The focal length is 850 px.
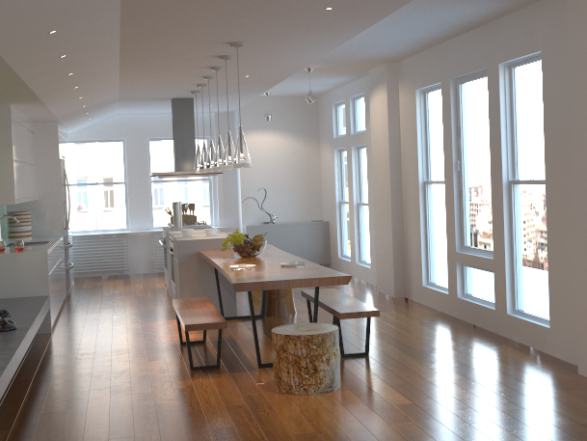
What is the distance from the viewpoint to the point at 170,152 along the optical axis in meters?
13.9

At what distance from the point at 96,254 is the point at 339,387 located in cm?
845

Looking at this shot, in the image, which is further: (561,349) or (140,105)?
(140,105)

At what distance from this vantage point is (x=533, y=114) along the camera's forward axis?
6.89 m

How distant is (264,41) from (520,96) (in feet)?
7.17

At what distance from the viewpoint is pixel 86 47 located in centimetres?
618

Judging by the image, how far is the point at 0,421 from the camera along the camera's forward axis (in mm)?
5379

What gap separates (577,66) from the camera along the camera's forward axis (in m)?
5.73

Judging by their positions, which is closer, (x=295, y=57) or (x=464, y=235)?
(x=295, y=57)

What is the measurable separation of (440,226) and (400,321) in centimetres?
120

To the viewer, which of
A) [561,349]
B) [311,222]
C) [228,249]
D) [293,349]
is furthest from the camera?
[311,222]

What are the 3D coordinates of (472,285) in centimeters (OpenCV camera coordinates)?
(172, 62, 817)

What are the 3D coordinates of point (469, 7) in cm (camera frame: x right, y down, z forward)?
(137, -165, 658)

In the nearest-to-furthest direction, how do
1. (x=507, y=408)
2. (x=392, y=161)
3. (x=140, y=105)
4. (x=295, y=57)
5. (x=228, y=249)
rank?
(x=507, y=408) < (x=295, y=57) < (x=228, y=249) < (x=392, y=161) < (x=140, y=105)

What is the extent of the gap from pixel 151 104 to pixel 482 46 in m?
5.70

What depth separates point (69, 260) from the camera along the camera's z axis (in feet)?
39.7

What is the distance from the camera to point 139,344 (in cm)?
769

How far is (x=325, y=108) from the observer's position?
43.3 ft

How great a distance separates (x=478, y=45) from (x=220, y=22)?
2.76m

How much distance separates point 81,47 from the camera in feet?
20.0

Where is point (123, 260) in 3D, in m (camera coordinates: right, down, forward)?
(-2.68, 0.62, 13.54)

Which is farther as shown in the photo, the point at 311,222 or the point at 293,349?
the point at 311,222

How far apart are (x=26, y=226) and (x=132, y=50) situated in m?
3.91
